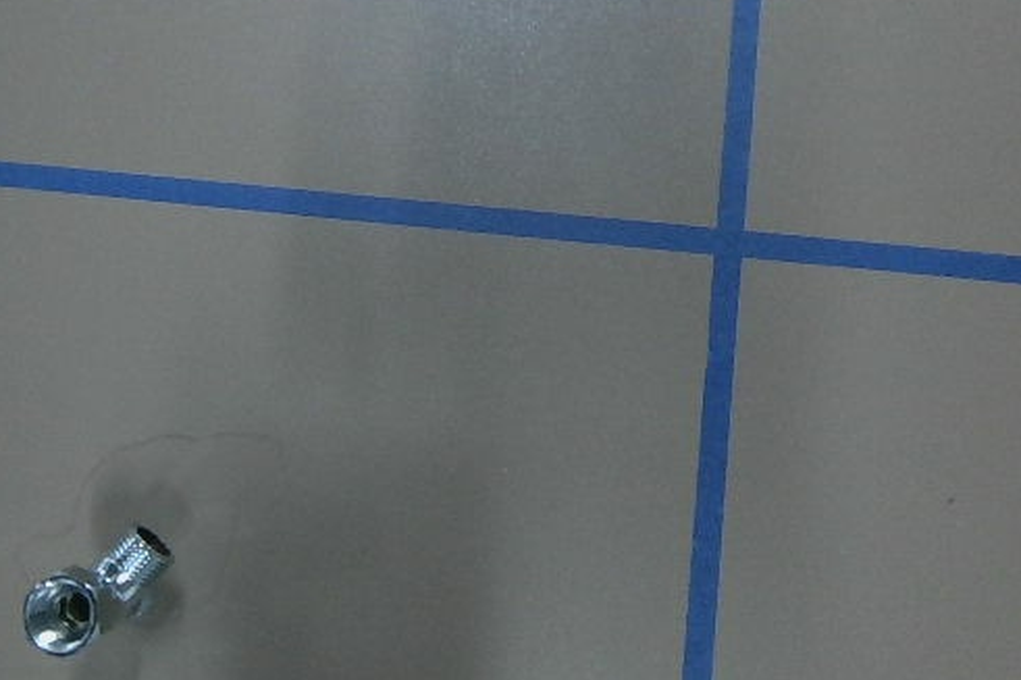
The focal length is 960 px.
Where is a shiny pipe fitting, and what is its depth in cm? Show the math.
Position in the image: (77, 602)
Endpoints: (81, 568), (117, 622)
Span in the image = sqrt((117 - 81)^2 + (622 - 568)^2) = 65 px
Real span: about 2.1 cm
Distance from the camera = focal length * real span / span in the image = 960 * 2.1 / 65 = 31.0 cm
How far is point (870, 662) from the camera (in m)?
0.330
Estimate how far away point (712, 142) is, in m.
0.359
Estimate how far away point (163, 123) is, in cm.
37.7
